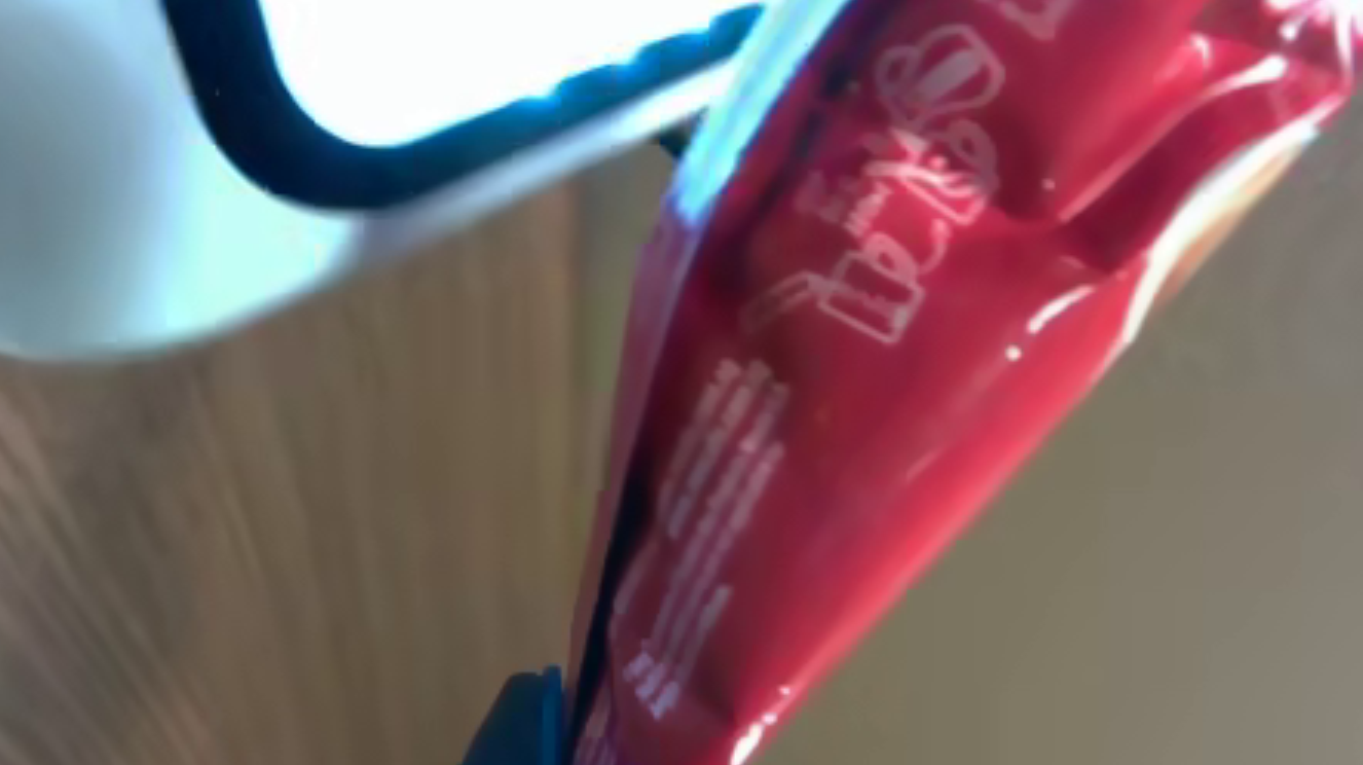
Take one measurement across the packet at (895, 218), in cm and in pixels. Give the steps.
Real span: about 2.8 cm
Endpoints: (740, 80), (1086, 388)
Span in the image = sqrt((1086 - 740)^2 + (388 - 80)^2) = 463 px
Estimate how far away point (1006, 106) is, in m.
0.06
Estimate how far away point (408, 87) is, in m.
0.08
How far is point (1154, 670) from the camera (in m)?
0.24
